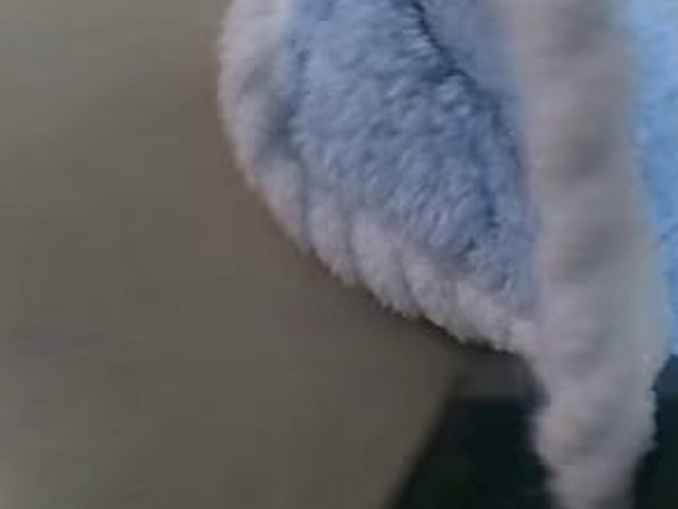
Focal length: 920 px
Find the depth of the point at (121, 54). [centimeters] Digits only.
10.0
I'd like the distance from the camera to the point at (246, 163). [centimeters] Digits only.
9.5
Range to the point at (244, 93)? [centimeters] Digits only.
9.4
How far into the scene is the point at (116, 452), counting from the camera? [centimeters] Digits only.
8.6
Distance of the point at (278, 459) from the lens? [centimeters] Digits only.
8.9
